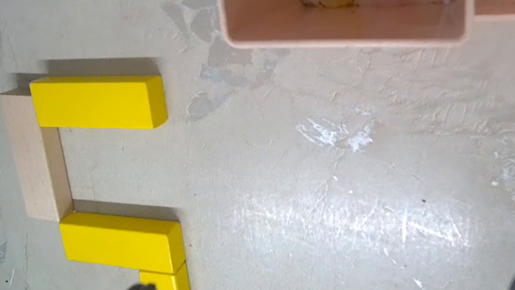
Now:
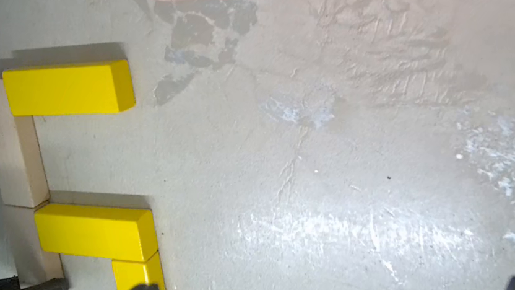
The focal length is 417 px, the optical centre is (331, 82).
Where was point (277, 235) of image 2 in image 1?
[308, 250]
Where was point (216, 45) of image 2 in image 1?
[255, 66]
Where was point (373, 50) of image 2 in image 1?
[415, 79]
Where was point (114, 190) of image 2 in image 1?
[141, 201]
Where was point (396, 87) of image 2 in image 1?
[436, 115]
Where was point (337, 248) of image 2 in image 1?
[368, 264]
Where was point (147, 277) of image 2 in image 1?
[174, 287]
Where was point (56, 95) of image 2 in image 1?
[87, 108]
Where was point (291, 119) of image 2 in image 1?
[328, 141]
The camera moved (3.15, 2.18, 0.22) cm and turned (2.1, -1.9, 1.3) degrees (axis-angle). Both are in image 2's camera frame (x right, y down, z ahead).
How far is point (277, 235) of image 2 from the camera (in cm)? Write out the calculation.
Same point in image 1: (308, 250)
Lens distortion: small, but non-square pixels can throw off triangulation
Depth ≈ 27.1 cm
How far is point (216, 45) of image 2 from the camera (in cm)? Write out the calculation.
Same point in image 1: (255, 66)
Lens distortion: small
Without the rotation = (255, 66) rotated by (-2.1, 1.9, -1.3) degrees = (269, 83)
Disparity in x = 269 - 216 = 53 px
Pixels from centre = 269 - 331 = -62 px
Depth = (focal length · move right - pixels from centre · move ahead) / disparity = (417 · 3.15 - (-62) · 0.22) / 53 = (1313.55 - (-13.64)) / 53 = 1327.19 / 53 = 25.0 cm
